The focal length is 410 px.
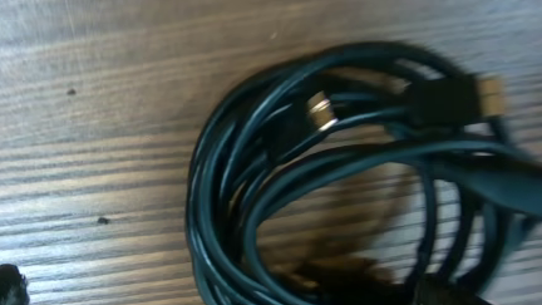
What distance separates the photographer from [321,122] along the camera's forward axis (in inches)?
5.17

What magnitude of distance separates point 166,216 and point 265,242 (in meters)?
0.046

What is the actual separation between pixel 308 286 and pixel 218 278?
0.182ft

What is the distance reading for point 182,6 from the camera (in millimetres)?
141

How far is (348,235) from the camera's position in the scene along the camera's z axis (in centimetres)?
19.0

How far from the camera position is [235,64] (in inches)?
5.98

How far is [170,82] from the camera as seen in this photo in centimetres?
14.9

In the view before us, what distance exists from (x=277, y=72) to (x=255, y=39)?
0.048 feet

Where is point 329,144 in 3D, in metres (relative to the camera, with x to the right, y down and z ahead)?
(0.023, -0.003, 0.170)

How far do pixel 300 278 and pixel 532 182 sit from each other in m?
0.106

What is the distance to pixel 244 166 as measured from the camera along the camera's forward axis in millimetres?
148

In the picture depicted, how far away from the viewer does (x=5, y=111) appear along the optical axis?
5.53 inches

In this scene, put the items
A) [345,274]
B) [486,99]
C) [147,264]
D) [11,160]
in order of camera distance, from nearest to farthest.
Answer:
[486,99] → [11,160] → [147,264] → [345,274]

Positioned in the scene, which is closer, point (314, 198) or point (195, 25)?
point (195, 25)

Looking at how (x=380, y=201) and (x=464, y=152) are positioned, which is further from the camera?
(x=380, y=201)

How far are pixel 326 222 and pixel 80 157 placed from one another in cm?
10.8

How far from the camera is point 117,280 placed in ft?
0.576

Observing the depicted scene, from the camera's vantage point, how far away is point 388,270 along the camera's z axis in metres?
0.201

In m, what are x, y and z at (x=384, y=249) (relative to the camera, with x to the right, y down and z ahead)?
(0.052, 0.045, 0.196)

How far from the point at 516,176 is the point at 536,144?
0.273ft

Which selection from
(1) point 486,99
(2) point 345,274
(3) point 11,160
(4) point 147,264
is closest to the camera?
(1) point 486,99

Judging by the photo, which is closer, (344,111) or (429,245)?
(344,111)

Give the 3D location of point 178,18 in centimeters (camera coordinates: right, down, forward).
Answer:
(-3.3, -4.8, 14.2)
